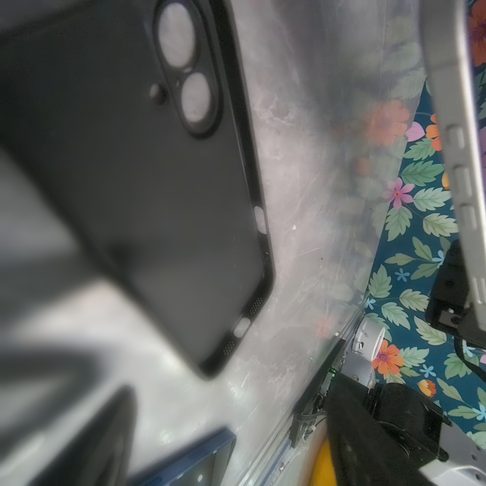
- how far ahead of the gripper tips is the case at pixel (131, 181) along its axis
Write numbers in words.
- Three centimetres
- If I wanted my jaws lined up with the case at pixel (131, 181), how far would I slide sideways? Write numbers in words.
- Left by three centimetres
